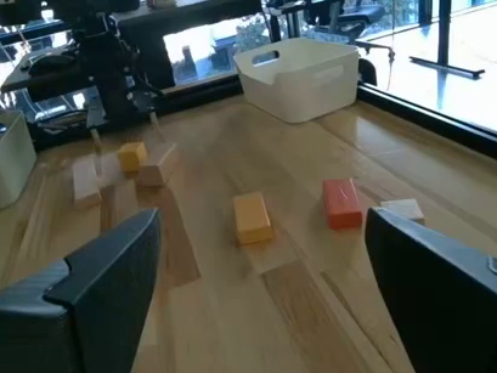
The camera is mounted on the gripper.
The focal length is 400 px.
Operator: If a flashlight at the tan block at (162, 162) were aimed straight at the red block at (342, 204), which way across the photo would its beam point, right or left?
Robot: right
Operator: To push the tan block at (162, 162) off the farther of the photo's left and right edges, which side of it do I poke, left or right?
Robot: left
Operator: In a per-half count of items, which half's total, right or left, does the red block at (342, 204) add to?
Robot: right
